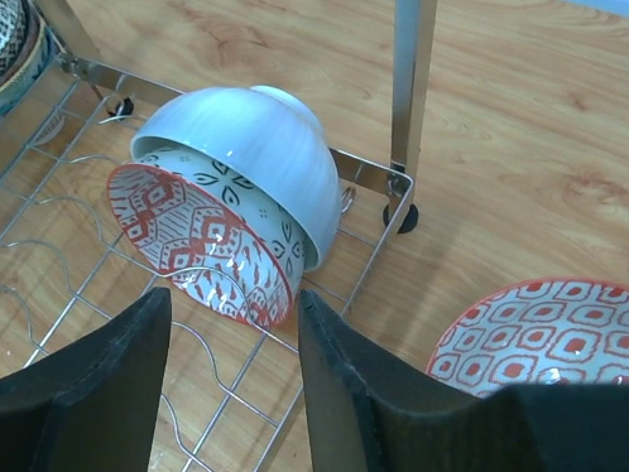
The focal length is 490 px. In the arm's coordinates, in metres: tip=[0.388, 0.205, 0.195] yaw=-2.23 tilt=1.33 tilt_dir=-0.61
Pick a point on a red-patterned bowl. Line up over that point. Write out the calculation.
Red-patterned bowl: at (542, 331)
Spot straight below the gripper: (300, 393)
Error right in the image: about 0.128 m
Error up in the image: about 0.017 m
Image right, in the arm's axes = (cos(yaw), sin(yaw)) = (cos(-2.23), sin(-2.23)) = (-0.612, -0.790)
Image up, in the arm's axes = (-sin(yaw), cos(yaw)) = (0.790, -0.612)
Move = error right * image right + error up * image up = 0.128 * (-0.612, -0.790) + 0.017 * (0.790, -0.612) = (-0.065, -0.112) m
Goal = tip + move = (0.388, 0.205) + (-0.065, -0.112) = (0.323, 0.093) m
Distance to move = sqrt((-0.065)^2 + (-0.112)^2) = 0.129 m
Lined up to begin with (within 0.02 m)? 0.129 >= 0.02, so no
